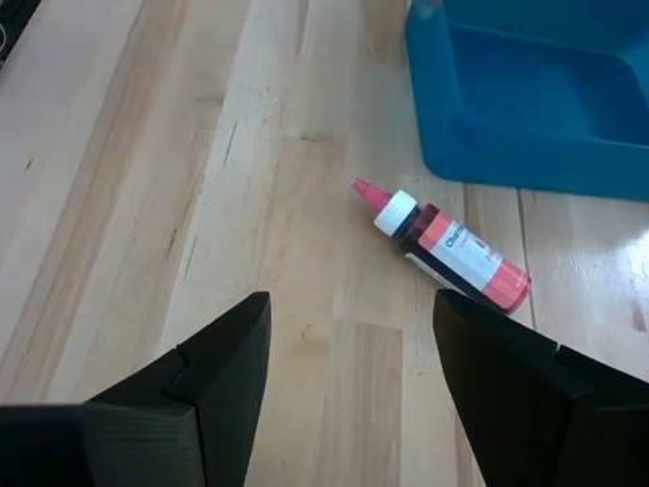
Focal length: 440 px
depth to the point at x=142, y=349: 22 centimetres.
the point at x=403, y=34 camera distance: 37 centimetres.
farther object (the point at x=191, y=176 | the point at x=331, y=43): The point at x=331, y=43.
the point at x=345, y=336 depth: 25 centimetres.
lens-to-point at x=426, y=210 distance: 26 centimetres.
the point at x=50, y=57 camera depth: 29 centimetres.
